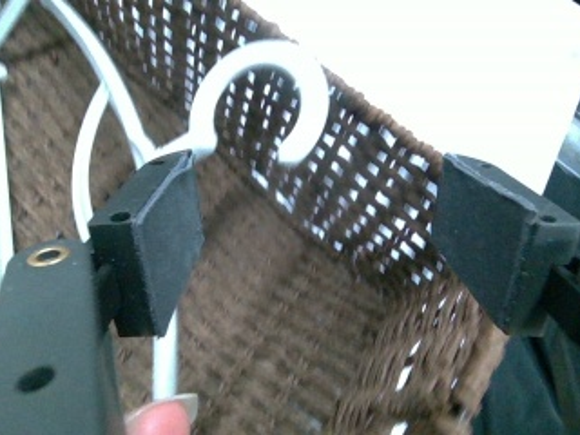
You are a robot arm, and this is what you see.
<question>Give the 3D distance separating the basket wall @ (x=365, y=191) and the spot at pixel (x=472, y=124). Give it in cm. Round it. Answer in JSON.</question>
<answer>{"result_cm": 23}</answer>
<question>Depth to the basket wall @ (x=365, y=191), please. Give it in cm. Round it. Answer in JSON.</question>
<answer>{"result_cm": 21}</answer>
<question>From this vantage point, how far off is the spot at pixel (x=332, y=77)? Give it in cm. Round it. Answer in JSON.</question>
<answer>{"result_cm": 17}</answer>
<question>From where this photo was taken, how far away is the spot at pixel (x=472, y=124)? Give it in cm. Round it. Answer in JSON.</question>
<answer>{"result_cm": 37}</answer>
